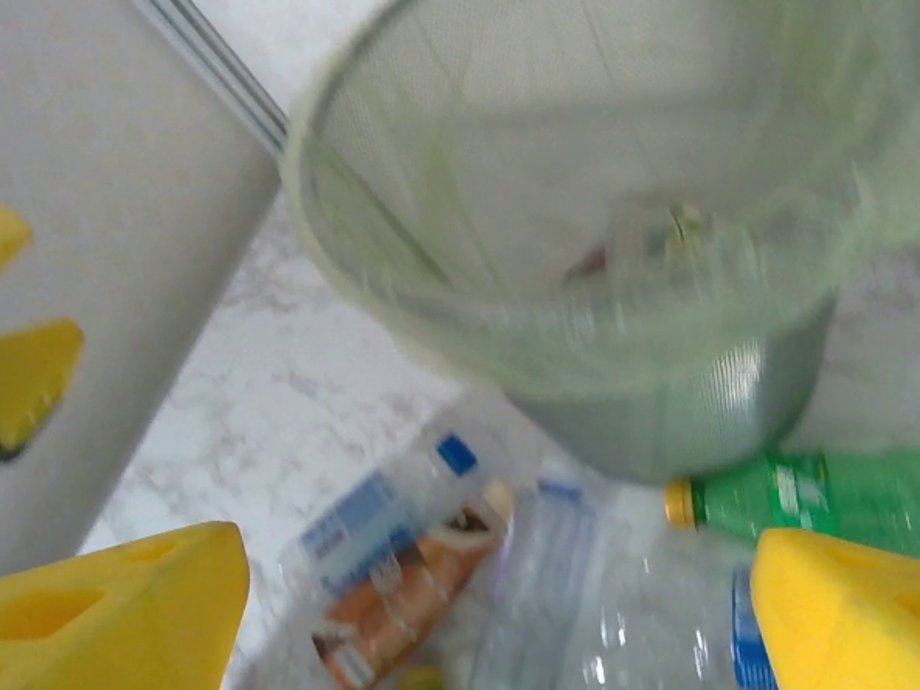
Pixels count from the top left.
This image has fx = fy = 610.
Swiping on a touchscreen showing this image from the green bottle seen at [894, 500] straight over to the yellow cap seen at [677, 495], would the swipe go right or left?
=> left
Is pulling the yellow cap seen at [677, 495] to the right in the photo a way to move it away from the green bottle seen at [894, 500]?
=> no
